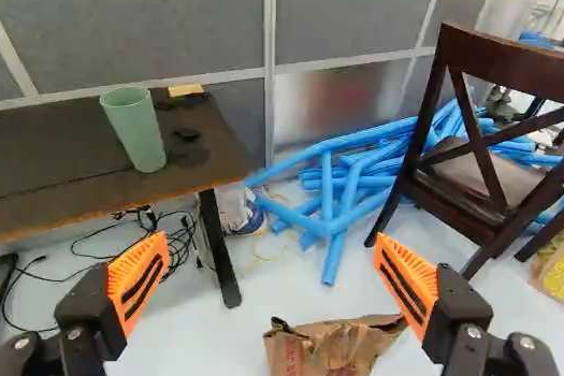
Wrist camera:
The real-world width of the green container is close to 3.2 inches.
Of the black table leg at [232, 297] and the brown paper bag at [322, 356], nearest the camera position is the brown paper bag.
